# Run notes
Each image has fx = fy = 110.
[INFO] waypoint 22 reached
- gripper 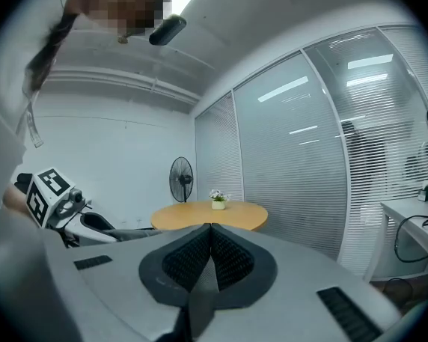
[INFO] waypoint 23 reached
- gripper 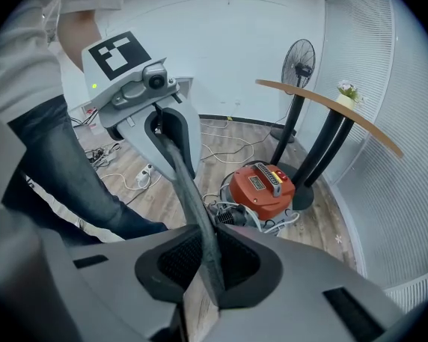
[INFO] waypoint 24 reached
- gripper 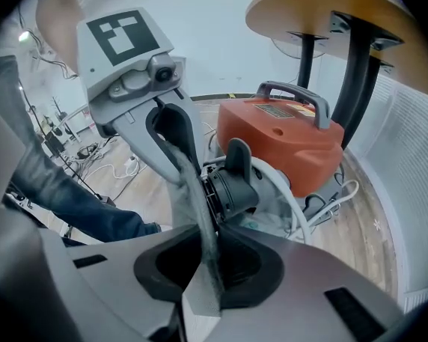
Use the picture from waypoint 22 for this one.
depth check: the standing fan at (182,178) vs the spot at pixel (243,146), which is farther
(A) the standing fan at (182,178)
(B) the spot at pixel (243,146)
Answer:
(A) the standing fan at (182,178)
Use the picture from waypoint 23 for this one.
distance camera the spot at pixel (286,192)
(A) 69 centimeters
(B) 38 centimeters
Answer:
(B) 38 centimeters
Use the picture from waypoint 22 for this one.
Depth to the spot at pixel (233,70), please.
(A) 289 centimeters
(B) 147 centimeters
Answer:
(B) 147 centimeters
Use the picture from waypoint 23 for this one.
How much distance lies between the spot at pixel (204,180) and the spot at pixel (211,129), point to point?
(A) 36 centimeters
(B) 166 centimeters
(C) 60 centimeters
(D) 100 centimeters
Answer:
(D) 100 centimeters
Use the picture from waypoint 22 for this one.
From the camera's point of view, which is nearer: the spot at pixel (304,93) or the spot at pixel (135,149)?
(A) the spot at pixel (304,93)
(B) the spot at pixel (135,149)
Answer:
(A) the spot at pixel (304,93)
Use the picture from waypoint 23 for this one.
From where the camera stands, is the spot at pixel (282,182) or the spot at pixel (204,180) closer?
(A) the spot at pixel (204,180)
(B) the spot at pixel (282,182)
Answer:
(B) the spot at pixel (282,182)
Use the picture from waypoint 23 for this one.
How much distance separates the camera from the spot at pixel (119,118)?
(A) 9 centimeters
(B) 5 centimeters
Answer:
(A) 9 centimeters
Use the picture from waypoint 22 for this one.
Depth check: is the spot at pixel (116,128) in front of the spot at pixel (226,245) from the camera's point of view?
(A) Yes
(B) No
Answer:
(B) No
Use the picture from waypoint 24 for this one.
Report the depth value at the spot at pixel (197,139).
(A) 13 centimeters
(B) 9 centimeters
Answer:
(A) 13 centimeters
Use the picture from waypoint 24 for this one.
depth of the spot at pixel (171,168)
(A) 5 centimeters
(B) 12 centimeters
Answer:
(B) 12 centimeters
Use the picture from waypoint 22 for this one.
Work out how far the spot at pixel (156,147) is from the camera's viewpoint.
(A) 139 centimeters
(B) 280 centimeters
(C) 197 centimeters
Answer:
(C) 197 centimeters
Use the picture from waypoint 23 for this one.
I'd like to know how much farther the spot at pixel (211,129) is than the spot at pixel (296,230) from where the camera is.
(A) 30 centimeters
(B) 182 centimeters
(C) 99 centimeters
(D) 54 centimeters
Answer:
(C) 99 centimeters
